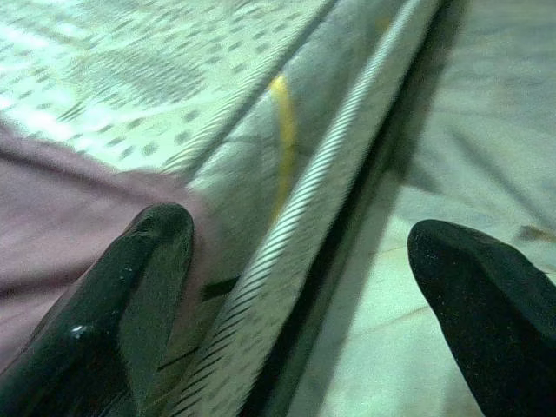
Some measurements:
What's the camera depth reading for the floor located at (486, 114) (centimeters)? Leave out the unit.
84.5
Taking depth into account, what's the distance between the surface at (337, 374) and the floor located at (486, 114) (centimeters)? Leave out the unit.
70.8
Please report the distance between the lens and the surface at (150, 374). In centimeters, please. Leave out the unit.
7.5
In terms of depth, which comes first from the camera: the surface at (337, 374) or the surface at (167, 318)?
surface at (167, 318)
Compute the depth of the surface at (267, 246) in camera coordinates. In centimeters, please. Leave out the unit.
20.6
